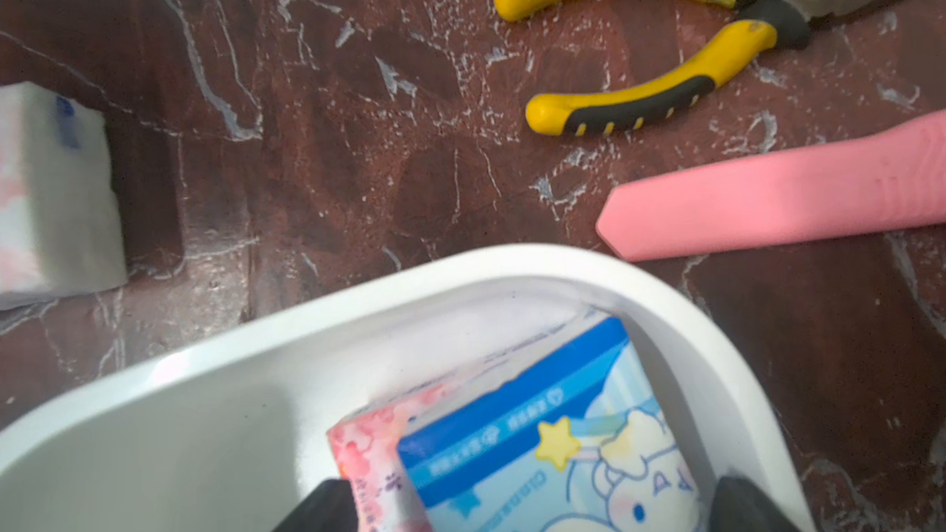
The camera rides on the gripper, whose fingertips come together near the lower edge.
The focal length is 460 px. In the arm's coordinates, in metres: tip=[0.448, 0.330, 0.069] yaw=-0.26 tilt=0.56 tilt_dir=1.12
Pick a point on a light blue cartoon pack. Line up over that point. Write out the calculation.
Light blue cartoon pack: pixel (550, 475)
Where the gripper would land: (535, 502)
Gap right in the picture ≈ 0.002 m
Gap up in the picture ≈ 0.008 m
Picture right, in the arm's axes = (cos(yaw), sin(yaw)) = (cos(-0.26), sin(-0.26)) = (0.966, -0.257)
Picture up, in the arm's axes = (-sin(yaw), cos(yaw)) = (0.257, 0.966)
Move = gap right * picture right + gap up * picture up = 0.002 * (0.966, -0.257) + 0.008 * (0.257, 0.966) = (0.004, 0.007) m
Goal = tip + move = (0.448, 0.330) + (0.004, 0.007) = (0.452, 0.337) m
Distance to move = sqrt(0.004^2 + 0.007^2) = 0.008 m
Lined up to begin with (within 0.02 m)? 0.008 < 0.02, so yes
